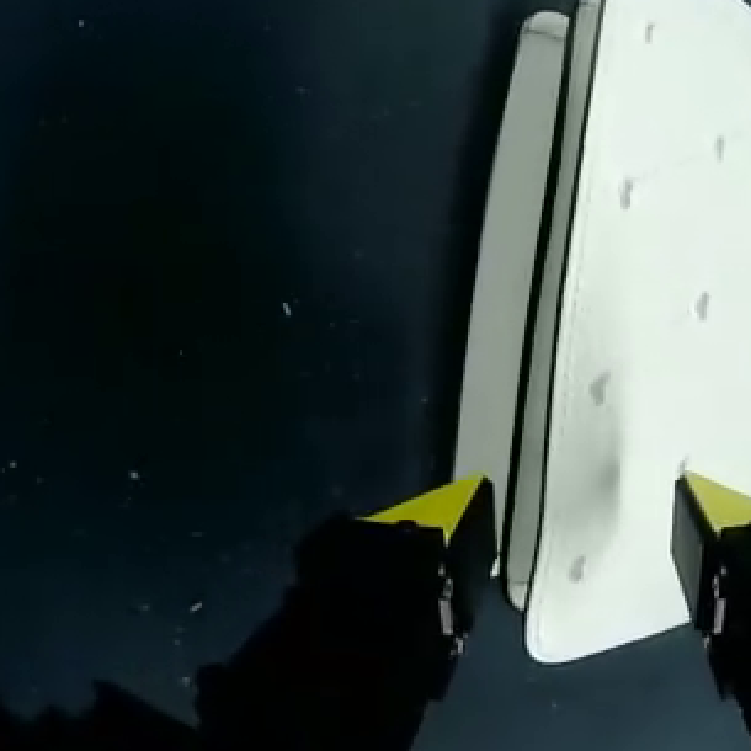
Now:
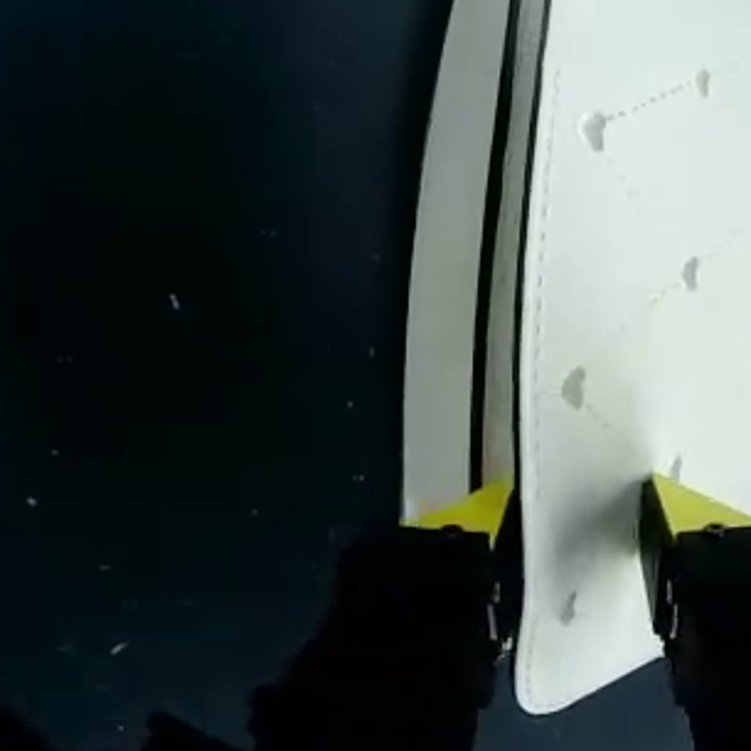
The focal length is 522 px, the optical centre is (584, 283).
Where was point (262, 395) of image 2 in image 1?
[353, 389]
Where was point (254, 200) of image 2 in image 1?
[357, 226]
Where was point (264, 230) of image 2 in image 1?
[365, 252]
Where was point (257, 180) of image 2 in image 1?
[360, 209]
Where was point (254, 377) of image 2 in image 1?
[348, 375]
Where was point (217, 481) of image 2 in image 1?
[308, 460]
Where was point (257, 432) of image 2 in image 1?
[346, 420]
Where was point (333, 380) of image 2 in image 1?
[413, 380]
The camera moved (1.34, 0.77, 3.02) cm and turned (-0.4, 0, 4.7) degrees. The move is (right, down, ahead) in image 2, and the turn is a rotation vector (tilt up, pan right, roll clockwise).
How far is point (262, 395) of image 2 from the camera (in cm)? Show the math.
In image 1: (353, 389)
Lens distortion: too large to triangulate
Depth by eye ~ 10.2 cm
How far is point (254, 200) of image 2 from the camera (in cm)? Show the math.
In image 1: (357, 226)
Lens distortion: too large to triangulate
Depth by eye ~ 10.3 cm
